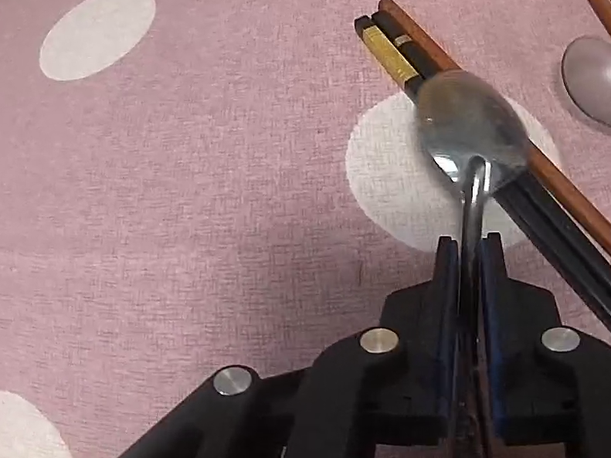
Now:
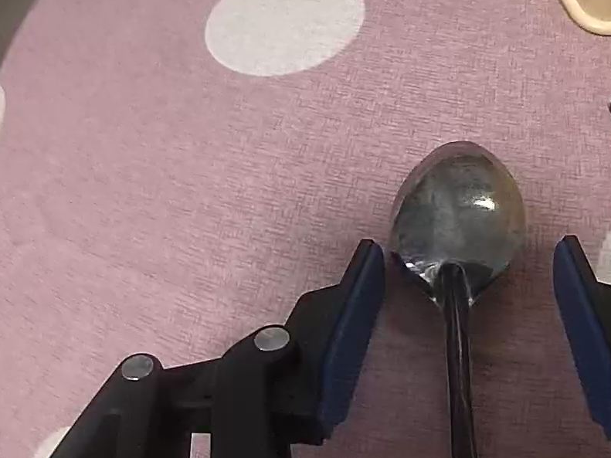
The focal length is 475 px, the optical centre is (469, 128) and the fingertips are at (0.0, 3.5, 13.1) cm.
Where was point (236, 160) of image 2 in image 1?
[66, 145]
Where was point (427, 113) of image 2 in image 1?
[202, 70]
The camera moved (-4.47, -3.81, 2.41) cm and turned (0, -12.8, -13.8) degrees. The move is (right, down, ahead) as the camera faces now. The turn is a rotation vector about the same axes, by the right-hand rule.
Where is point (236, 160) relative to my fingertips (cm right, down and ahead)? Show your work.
Same point in image 1: (66, 145)
Lens distortion: too large to triangulate
Depth by eye: about 14.4 cm
Right of the camera: about -7.7 cm
Down from the camera: about 1.0 cm
From the fingertips = (right, down, depth) - fingertips = (-7.7, 1.0, 14.4) - (0.0, 3.5, 13.1) = (-7.7, -2.5, 1.3) cm
Between the fingers? no
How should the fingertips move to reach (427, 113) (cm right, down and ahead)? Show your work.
Same point in image 1: (202, 70)
Lens distortion: too large to triangulate
Depth by eye: about 16.2 cm
Right of the camera = (x - centre x) * depth / focal length = (427 - 469) * 16.2 / 475 = -1.4 cm
Down from the camera = (y - centre y) * depth / focal length = (113 - 128) * 16.2 / 475 = -0.5 cm
From the fingertips = (right, down, depth) - fingertips = (-1.4, -0.5, 16.2) - (0.0, 3.5, 13.1) = (-1.4, -4.0, 3.1) cm
Between the fingers? no
